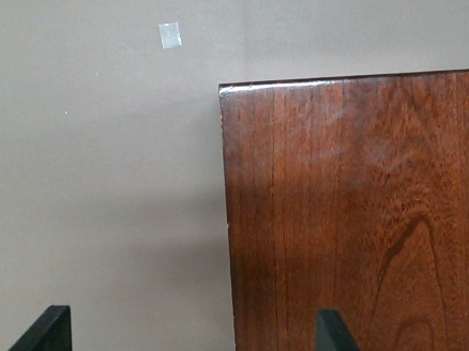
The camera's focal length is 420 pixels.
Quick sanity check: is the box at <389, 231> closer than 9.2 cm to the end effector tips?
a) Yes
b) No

b

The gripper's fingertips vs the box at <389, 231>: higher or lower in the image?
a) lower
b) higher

a

